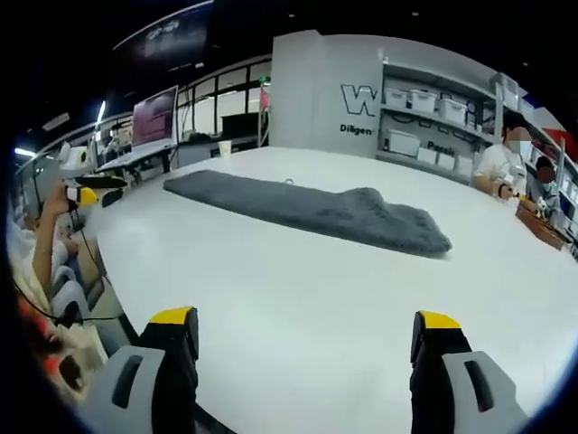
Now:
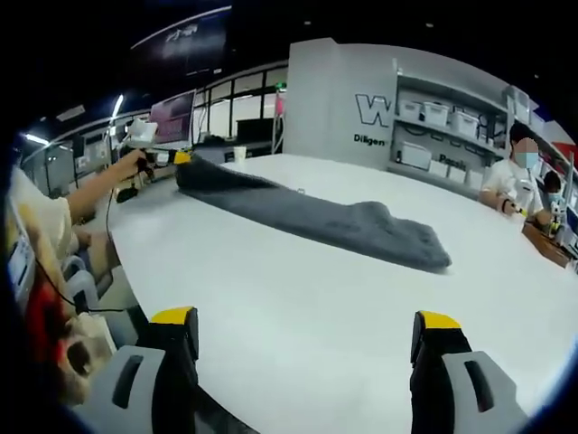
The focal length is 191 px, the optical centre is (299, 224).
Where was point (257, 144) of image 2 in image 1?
[243, 138]
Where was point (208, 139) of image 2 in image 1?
[193, 137]
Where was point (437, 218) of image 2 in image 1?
[431, 203]
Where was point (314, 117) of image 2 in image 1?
[300, 109]
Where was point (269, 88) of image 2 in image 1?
[253, 82]
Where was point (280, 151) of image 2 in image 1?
[266, 144]
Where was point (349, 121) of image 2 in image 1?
[335, 112]
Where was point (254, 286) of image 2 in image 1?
[246, 283]
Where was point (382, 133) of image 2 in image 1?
[369, 122]
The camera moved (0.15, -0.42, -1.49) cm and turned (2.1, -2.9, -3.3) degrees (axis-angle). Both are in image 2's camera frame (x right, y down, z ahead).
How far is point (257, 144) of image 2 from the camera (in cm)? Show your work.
Same point in image 1: (243, 138)
Lens distortion: too large to triangulate
Depth ≈ 275.0 cm
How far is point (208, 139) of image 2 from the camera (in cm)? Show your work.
Same point in image 1: (193, 137)
Lens distortion: too large to triangulate
Depth ≈ 263.3 cm
